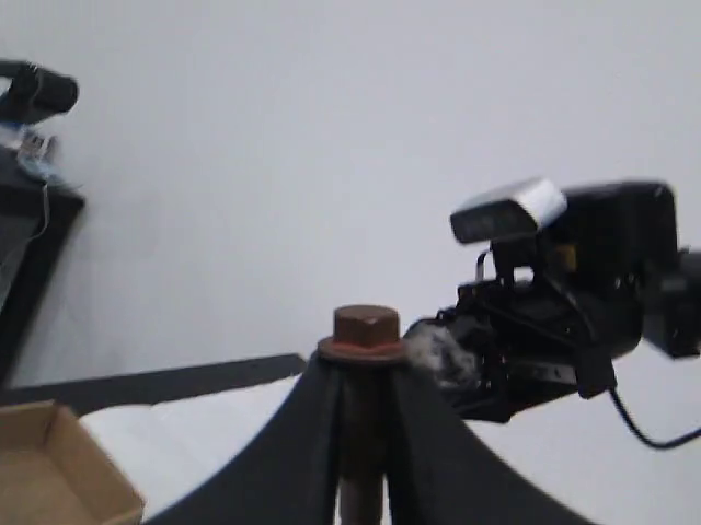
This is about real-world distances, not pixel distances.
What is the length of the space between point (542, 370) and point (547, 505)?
0.789ft

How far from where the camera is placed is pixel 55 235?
1.380 metres

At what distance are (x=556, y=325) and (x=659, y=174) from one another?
47.4cm

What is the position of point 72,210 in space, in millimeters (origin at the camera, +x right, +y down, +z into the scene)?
(-709, -72, 1388)

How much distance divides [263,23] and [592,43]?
0.637 meters

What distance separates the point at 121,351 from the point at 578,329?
1.175 m

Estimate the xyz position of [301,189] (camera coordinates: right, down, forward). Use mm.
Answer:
(-93, -92, 1015)

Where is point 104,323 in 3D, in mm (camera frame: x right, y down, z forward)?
(-583, 200, 1288)

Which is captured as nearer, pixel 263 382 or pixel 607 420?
pixel 607 420

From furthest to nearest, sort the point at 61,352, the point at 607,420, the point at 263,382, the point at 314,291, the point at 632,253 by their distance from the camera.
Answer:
the point at 61,352, the point at 314,291, the point at 263,382, the point at 607,420, the point at 632,253

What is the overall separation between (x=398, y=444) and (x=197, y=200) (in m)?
1.133

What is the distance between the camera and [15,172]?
1339mm

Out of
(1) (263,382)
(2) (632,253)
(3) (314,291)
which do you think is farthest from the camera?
(3) (314,291)

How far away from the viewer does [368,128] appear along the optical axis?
93.3cm

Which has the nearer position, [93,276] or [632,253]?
[632,253]

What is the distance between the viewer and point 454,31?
0.838 meters

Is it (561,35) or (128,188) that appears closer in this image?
(561,35)

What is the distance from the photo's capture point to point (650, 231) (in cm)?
31.7

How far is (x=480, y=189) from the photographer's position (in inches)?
32.30

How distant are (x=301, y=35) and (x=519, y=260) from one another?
822 millimetres

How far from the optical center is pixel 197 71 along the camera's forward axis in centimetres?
118.4

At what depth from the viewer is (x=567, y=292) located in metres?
0.320

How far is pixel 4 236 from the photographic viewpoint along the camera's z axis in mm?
1354
